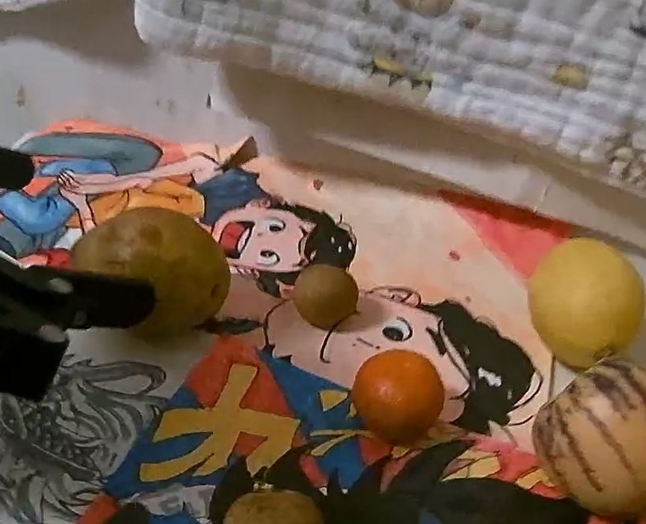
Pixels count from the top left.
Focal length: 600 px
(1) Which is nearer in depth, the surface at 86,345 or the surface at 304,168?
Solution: surface at 86,345
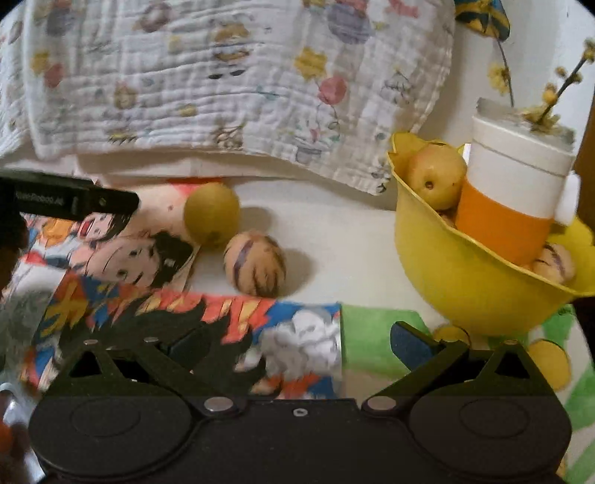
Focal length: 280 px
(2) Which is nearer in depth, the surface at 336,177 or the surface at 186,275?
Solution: surface at 186,275
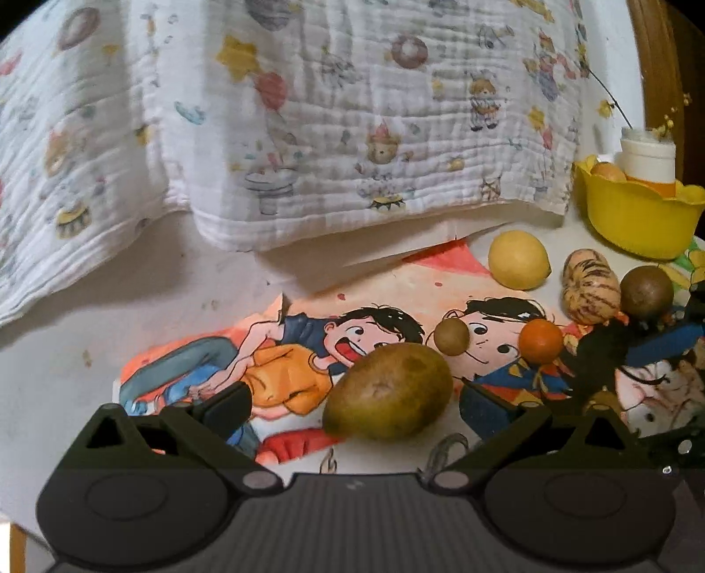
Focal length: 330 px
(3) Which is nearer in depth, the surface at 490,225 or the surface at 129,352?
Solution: surface at 129,352
